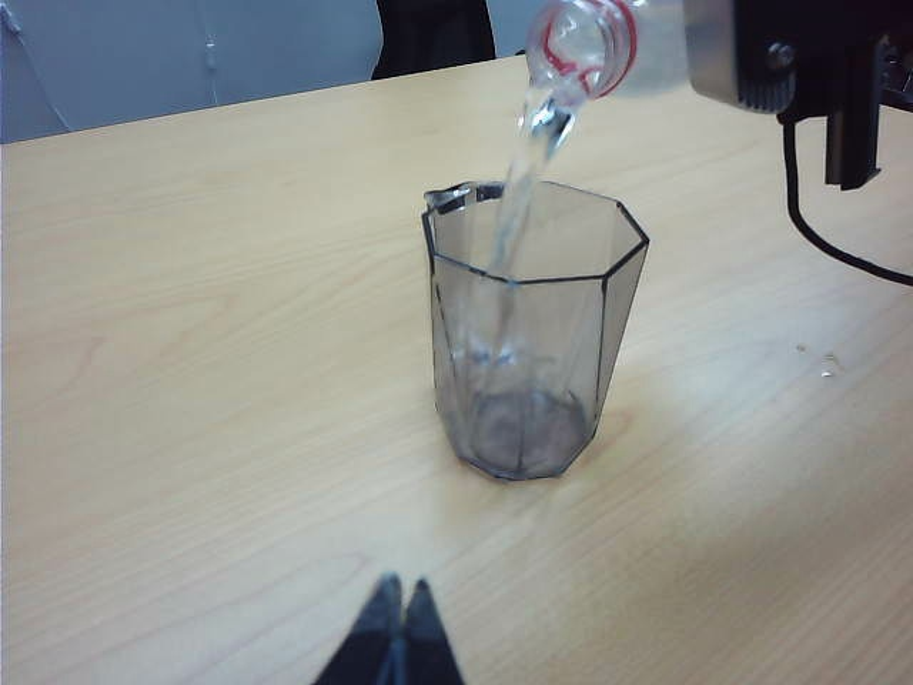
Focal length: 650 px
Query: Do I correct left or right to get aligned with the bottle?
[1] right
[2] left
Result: [1] right
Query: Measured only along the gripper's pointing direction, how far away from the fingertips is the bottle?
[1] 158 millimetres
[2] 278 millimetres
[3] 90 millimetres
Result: [1] 158 millimetres
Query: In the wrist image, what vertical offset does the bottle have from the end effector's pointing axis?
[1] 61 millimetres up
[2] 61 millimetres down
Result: [1] 61 millimetres up
